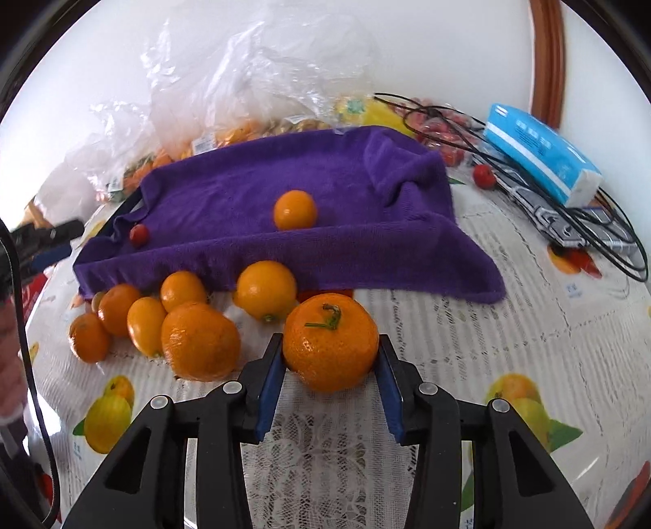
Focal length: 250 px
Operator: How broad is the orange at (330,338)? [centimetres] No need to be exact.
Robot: About 4 centimetres
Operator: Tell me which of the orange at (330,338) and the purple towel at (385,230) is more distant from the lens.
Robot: The purple towel
